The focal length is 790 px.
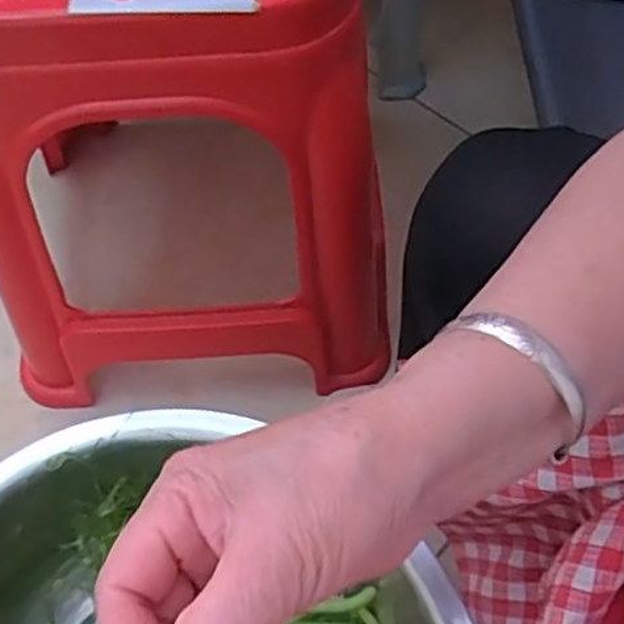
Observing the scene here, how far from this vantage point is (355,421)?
9.89 inches

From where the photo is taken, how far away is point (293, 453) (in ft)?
0.799

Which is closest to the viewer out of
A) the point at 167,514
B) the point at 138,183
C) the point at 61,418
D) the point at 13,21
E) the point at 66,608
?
the point at 167,514

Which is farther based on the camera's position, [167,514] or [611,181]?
[611,181]

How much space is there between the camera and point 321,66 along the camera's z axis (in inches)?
20.12

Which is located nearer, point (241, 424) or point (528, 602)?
point (241, 424)

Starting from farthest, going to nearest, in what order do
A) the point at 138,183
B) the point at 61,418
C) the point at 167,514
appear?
the point at 138,183 > the point at 61,418 > the point at 167,514

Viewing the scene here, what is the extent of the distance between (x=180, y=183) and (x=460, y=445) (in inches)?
29.10

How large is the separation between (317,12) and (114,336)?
14.10 inches

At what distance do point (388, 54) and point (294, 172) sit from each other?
49.4cm

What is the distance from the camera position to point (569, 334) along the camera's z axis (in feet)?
0.938

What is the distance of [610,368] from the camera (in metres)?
0.295

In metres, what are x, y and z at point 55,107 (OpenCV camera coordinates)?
(-0.171, -0.137, 0.509)

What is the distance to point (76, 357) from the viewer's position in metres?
0.742

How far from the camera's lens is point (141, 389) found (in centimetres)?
82.3

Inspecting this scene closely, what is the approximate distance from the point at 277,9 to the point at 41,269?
0.307m

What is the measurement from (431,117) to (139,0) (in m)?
0.626

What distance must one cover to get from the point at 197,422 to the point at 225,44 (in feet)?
0.770

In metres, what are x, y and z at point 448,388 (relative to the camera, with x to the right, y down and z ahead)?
(0.044, 0.024, 0.260)

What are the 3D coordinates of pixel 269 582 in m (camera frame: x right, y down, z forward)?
(-0.012, 0.075, 0.224)

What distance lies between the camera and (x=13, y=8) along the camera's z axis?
460mm

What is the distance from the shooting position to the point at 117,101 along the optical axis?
0.506 metres

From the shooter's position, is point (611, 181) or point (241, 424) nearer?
point (611, 181)
